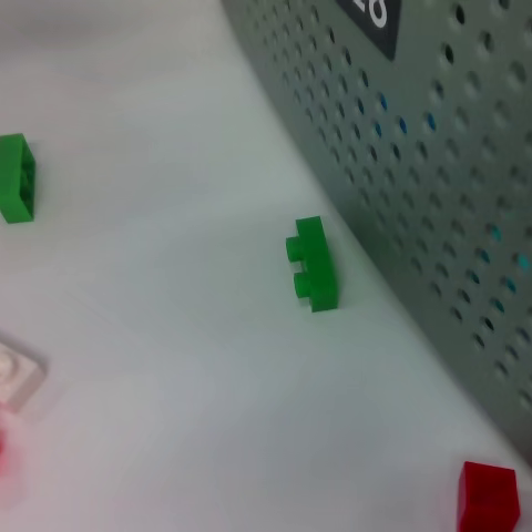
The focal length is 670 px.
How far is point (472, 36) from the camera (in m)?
0.14
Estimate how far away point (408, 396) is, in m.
0.22
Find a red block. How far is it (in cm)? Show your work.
Position in the image: (489, 500)
Opposite edges: (458, 496), (519, 496)
Apparent size = 519 − 458 = 61 px
Actual size ≈ 1.7 cm
Depth = focal length × actual size ÷ apparent size = 670 × 1.7 ÷ 61 = 18.7 cm
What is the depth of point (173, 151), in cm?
27.5
